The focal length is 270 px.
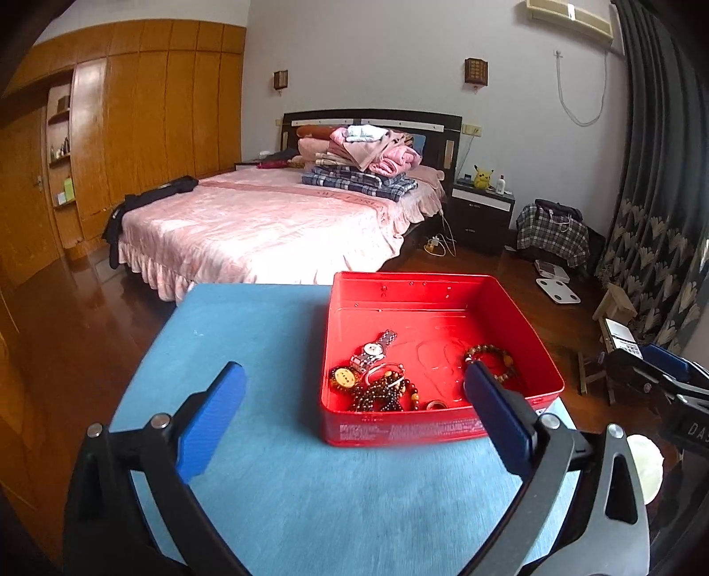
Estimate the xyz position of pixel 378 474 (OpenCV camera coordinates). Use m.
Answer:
(0.020, 0.166, 0.207)

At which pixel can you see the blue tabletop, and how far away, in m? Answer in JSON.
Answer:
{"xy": [266, 337], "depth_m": 0.354}

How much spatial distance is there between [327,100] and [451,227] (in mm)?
1824

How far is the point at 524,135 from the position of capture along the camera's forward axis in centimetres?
163.6

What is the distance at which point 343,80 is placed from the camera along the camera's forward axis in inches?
83.26

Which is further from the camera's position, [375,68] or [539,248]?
[375,68]

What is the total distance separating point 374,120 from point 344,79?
1.968ft

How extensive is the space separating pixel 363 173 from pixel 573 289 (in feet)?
5.480

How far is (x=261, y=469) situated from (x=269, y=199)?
1.169 m

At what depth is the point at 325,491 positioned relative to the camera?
190 millimetres

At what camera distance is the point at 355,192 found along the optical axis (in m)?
1.325

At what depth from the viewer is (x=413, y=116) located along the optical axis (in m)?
1.988

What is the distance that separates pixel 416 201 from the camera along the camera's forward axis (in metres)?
1.589

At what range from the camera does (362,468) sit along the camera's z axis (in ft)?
0.694

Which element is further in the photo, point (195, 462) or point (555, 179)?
point (555, 179)

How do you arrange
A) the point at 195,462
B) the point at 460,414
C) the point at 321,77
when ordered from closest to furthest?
1. the point at 195,462
2. the point at 460,414
3. the point at 321,77

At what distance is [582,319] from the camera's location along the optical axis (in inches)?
48.66

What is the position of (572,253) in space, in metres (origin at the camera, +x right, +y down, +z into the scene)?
(1.680, -0.293, 1.610)
